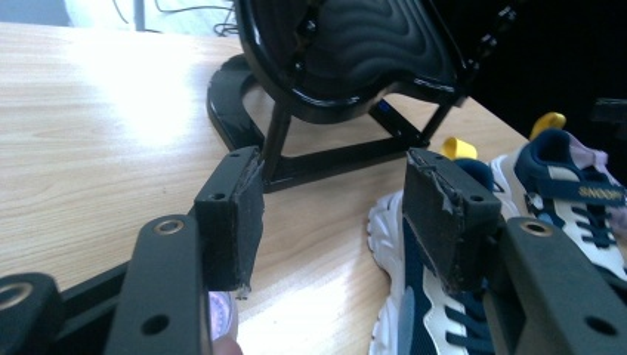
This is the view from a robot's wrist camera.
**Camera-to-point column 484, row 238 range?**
7.6 cm.

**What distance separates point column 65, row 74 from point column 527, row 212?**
50.4 cm.

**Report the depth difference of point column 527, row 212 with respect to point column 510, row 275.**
27.3 cm.

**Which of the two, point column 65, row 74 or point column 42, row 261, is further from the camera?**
Point column 65, row 74.

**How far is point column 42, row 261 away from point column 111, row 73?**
23.3 cm.

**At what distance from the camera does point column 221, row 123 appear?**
33.3 cm.

